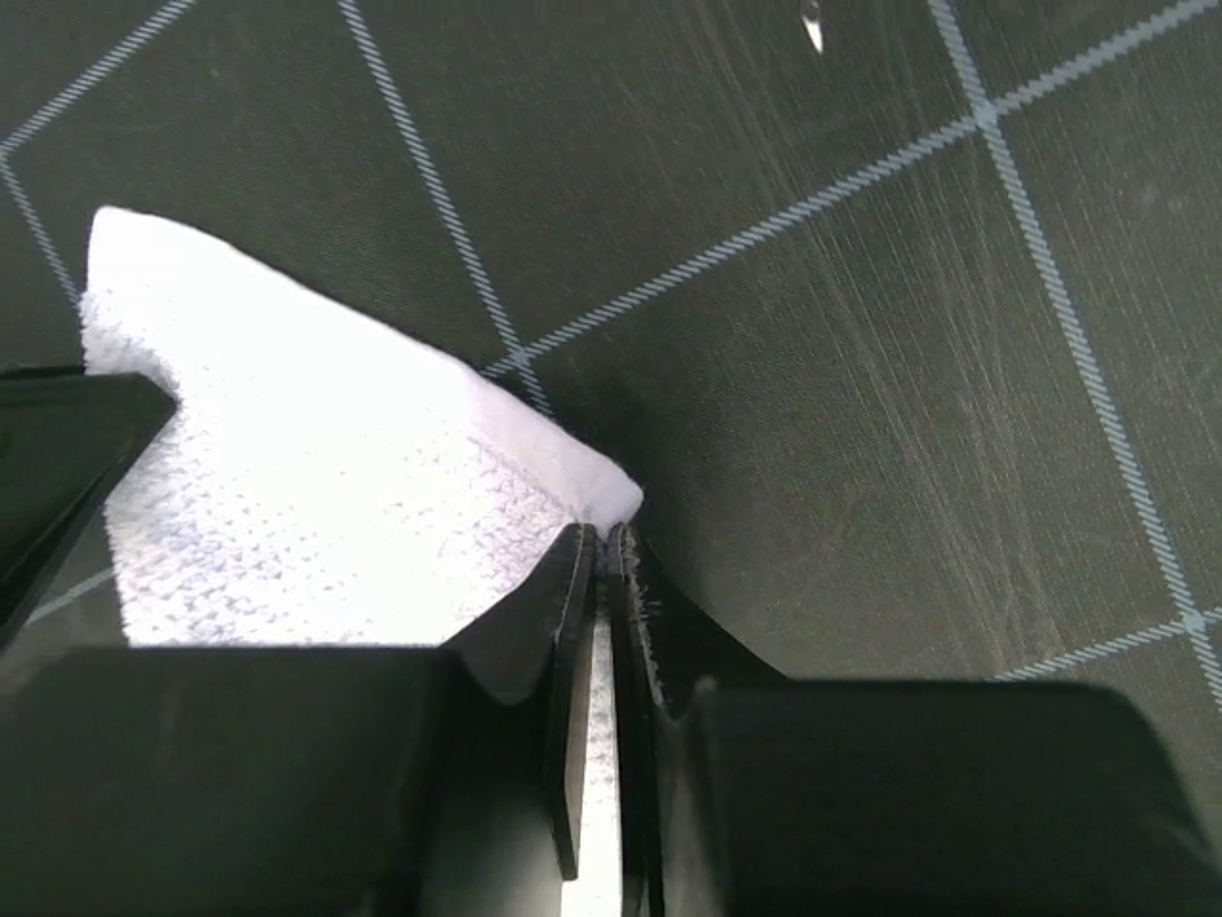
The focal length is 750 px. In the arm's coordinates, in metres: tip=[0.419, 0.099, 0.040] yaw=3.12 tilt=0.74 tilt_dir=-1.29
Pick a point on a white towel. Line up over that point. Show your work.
White towel: pixel (340, 488)
Where the gripper would land: (619, 528)
Offset right in the picture ≈ -0.069 m
Offset up in the picture ≈ 0.005 m
Picture right, in the arm's axes = (cos(yaw), sin(yaw)) = (cos(3.12), sin(3.12)) = (-1.000, 0.022)
Picture up, in the arm's axes = (-sin(yaw), cos(yaw)) = (-0.022, -1.000)
Move = offset right · picture right + offset up · picture up = -0.069 · (-1.000, 0.022) + 0.005 · (-0.022, -1.000) = (0.069, -0.007) m
Goal = tip + move = (0.419, 0.099) + (0.069, -0.007) = (0.488, 0.092) m
Length of the move = √(0.069² + (-0.007)²) = 0.069 m
Already lined up (within 0.02 m)? 0.069 ≥ 0.02, so no
